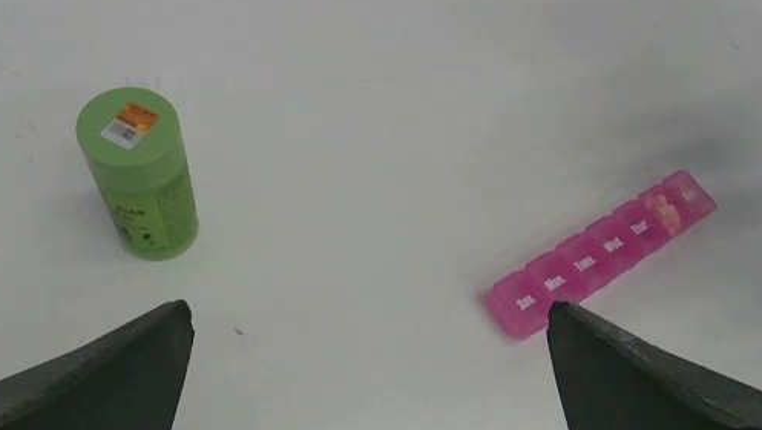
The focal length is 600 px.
> The bottle at (128, 129), left or right of the fingertips, and how much? A rough figure will do.
12 centimetres to the left
> Project the fingertip-to-bottle at (128, 129) vector onto the approach axis: how long is it? A rough figure will do.
15 centimetres
